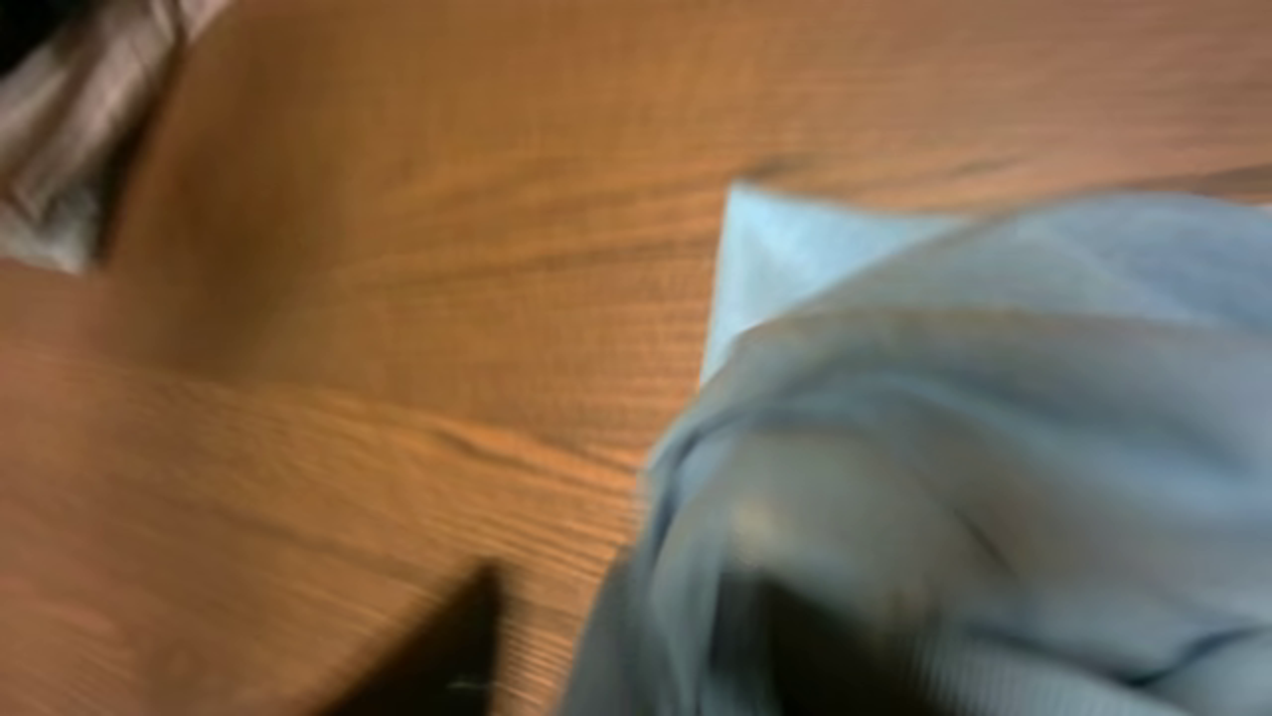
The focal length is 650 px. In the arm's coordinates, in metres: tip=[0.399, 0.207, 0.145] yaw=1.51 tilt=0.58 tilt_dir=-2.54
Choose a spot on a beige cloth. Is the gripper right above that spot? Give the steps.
Beige cloth: at (76, 96)
Going straight down, the gripper lands at: (780, 464)
Error right in the picture ~ -0.383 m
Error up in the picture ~ 0.181 m
Picture right, in the arm's axes = (cos(yaw), sin(yaw)) = (cos(1.51), sin(1.51)) = (0.061, 0.998)
Picture up, in the arm's axes = (-sin(yaw), cos(yaw)) = (-0.998, 0.061)
Move = error right * picture right + error up * picture up = -0.383 * (0.061, 0.998) + 0.181 * (-0.998, 0.061) = (-0.204, -0.371) m
Target = tip + move = (0.399, 0.207) + (-0.204, -0.371) = (0.195, -0.164) m
Distance to move = sqrt((-0.204)**2 + (-0.371)**2) = 0.423 m
Lined up (within 0.02 m)? 0.423 >= 0.02, so no
